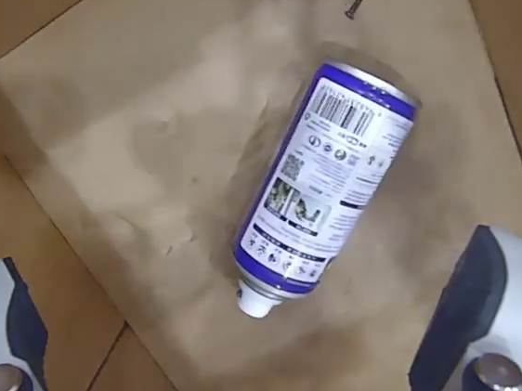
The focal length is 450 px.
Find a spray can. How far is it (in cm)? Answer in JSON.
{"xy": [352, 123], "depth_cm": 15.7}
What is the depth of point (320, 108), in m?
0.16
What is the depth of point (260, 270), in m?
0.18
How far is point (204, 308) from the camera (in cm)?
24.6
